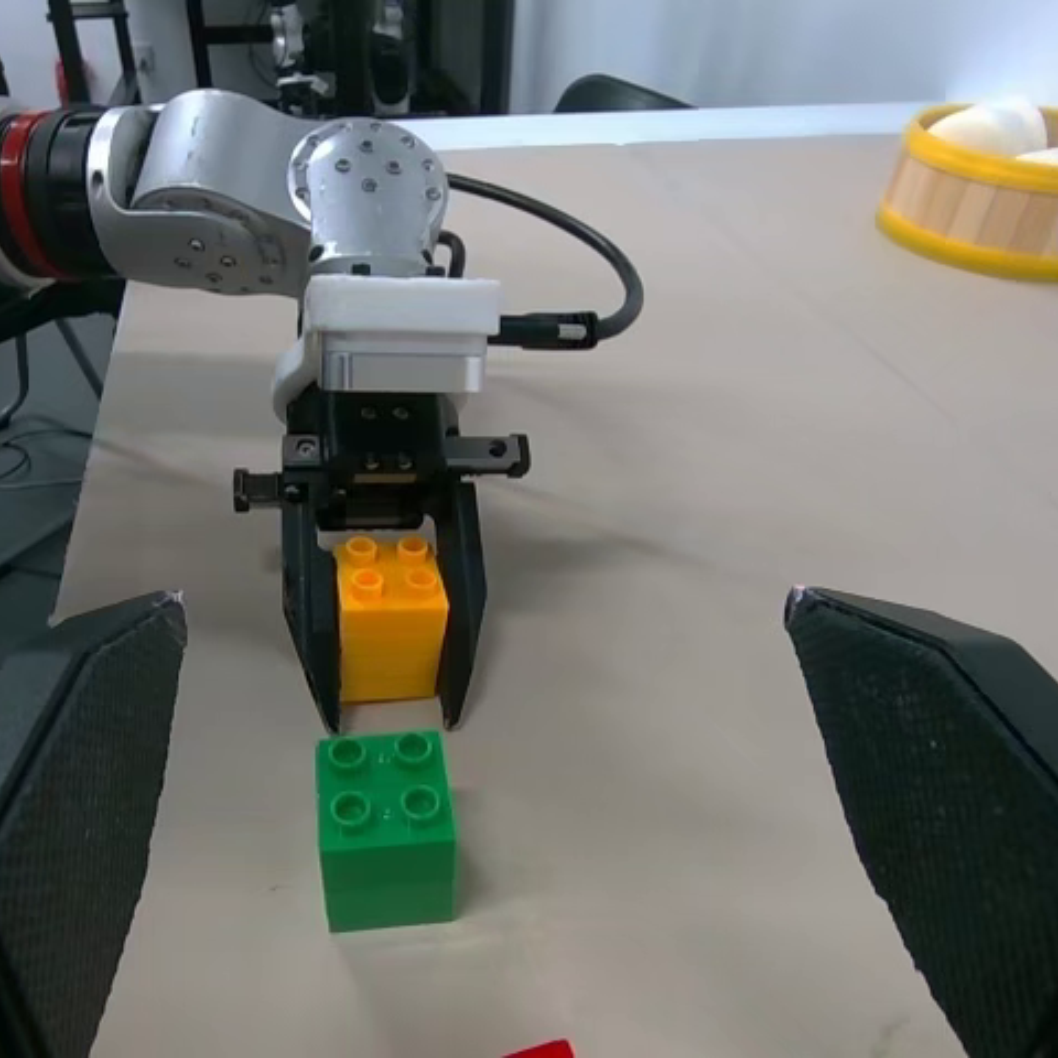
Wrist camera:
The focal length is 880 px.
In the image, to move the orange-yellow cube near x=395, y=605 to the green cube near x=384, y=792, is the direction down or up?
Down.
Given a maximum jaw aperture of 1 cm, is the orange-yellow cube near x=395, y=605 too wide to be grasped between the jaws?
Yes.
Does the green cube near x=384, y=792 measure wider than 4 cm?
No.
